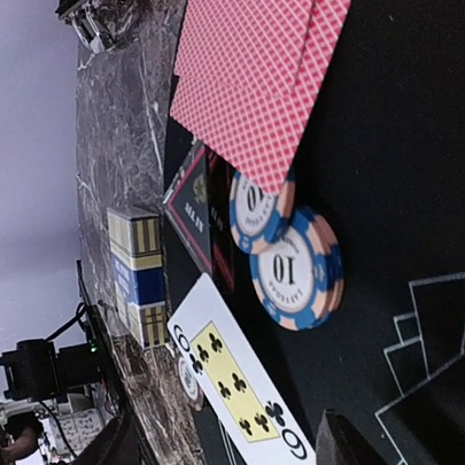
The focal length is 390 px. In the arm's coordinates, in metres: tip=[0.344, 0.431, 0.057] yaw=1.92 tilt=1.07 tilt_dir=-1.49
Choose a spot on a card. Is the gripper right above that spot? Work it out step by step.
Card: at (264, 431)
Going straight down, the gripper lands at: (341, 388)
Gap right in the image ≈ -0.036 m
Gap up in the image ≈ -0.041 m
Image right, in the arm's axes = (cos(yaw), sin(yaw)) = (cos(1.92), sin(1.92)) = (-0.342, 0.940)
Image up, in the arm's axes = (-sin(yaw), cos(yaw)) = (-0.940, -0.342)
Move = gap right · image right + gap up · image up = -0.036 · (-0.342, 0.940) + (-0.041) · (-0.940, -0.342) = (0.051, -0.020) m
Goal = tip + move = (0.344, 0.431) + (0.051, -0.020) = (0.395, 0.411) m
Length of the move = √(0.051² + (-0.020)²) = 0.055 m
Lined up (within 0.02 m)? 0.055 ≥ 0.02, so no
